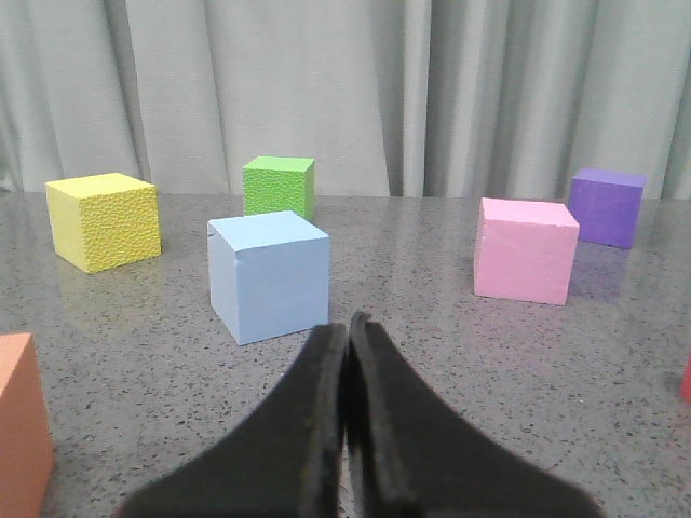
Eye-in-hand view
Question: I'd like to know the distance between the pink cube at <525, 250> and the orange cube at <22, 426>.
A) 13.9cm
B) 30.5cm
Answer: B

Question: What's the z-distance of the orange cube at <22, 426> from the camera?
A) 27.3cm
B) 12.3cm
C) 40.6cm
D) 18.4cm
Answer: D

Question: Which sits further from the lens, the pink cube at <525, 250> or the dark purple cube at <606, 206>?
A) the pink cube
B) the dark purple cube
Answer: B

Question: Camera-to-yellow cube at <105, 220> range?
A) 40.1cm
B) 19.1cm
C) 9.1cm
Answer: A

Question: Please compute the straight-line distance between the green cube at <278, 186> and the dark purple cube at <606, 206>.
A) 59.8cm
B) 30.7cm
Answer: B

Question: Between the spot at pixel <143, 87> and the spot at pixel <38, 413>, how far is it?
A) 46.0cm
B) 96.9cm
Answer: A

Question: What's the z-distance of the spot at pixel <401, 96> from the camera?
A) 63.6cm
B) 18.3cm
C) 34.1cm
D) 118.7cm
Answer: A

